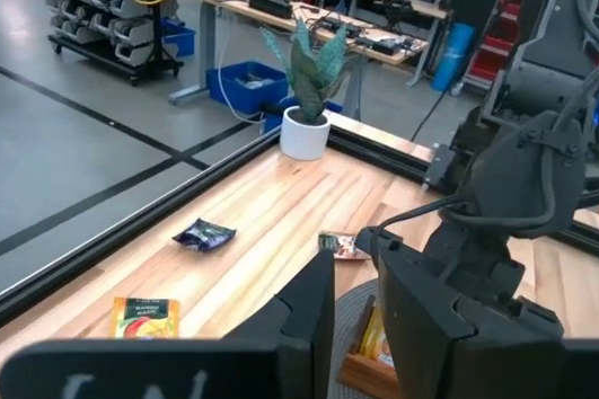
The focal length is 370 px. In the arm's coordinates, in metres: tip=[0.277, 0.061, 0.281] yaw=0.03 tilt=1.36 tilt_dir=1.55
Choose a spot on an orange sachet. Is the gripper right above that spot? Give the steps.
Orange sachet: at (143, 317)
Spot straight below the gripper: below the image
Gap right in the image ≈ -0.146 m
Gap up in the image ≈ 0.179 m
Image right, in the arm's axes = (cos(yaw), sin(yaw)) = (cos(0.03), sin(0.03)) = (1.000, 0.030)
Image up, in the arm's axes = (-sin(yaw), cos(yaw)) = (-0.030, 1.000)
Move = gap right · image right + gap up · image up = -0.146 · (1.000, 0.030) + 0.179 · (-0.030, 1.000) = (-0.151, 0.175) m
Goal = tip + move = (0.277, 0.061) + (-0.151, 0.175) = (0.126, 0.236) m
Length of the move = √((-0.151)² + 0.175²) = 0.231 m
Lined up (within 0.02 m)? 0.231 ≥ 0.02, so no
